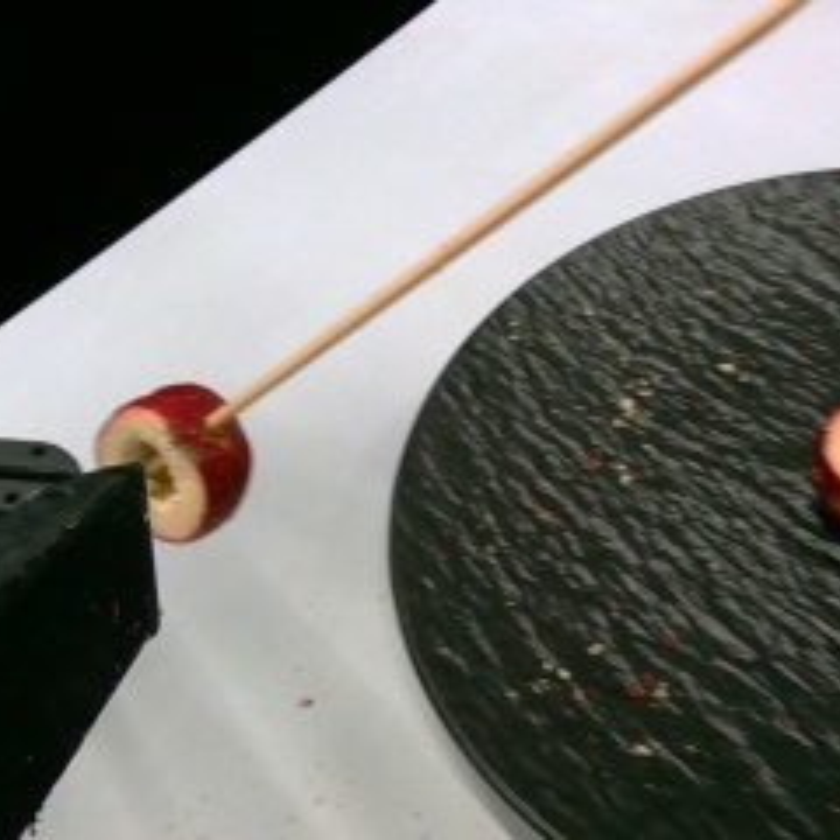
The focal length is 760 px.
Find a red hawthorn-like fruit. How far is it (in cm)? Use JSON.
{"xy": [152, 435], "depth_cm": 13.9}
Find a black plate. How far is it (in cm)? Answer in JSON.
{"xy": [621, 565], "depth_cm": 18.9}
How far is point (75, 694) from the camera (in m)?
0.074
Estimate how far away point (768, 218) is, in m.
0.232
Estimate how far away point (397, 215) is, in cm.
35.9
